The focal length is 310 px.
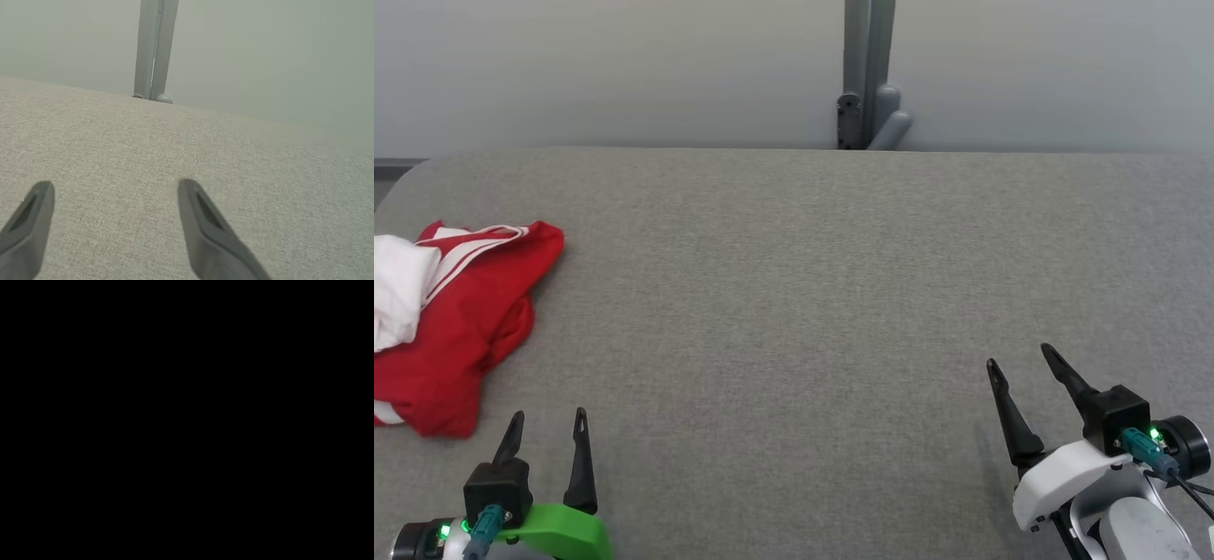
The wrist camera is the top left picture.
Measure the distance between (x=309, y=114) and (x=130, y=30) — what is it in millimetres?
415

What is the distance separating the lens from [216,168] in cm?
29.7

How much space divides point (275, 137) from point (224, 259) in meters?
0.318

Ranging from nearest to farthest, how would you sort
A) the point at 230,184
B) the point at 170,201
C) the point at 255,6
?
the point at 170,201 < the point at 230,184 < the point at 255,6

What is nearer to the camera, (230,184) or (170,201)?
(170,201)

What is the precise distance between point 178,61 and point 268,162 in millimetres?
439

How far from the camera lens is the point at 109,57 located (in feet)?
2.304

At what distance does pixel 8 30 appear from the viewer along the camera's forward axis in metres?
0.681

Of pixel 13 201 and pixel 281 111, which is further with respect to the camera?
pixel 281 111

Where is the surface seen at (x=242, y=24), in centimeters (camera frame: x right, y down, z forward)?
(10.1, -22.1, 66.0)

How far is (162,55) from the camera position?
698mm

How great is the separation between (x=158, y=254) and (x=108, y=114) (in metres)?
0.201

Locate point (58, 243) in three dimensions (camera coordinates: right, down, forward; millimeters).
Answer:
(-83, 69, 190)

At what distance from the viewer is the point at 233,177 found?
290 millimetres

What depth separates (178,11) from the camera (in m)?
0.654

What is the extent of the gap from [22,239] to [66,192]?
167mm

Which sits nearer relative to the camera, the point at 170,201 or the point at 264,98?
the point at 170,201

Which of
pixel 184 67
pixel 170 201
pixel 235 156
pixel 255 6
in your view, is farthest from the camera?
pixel 184 67

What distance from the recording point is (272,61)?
690mm

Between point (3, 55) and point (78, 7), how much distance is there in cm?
24.1

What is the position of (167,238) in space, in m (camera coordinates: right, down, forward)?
(-0.013, 0.068, 0.216)

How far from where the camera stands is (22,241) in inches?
2.79

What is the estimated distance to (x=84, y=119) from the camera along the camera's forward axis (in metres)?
0.334
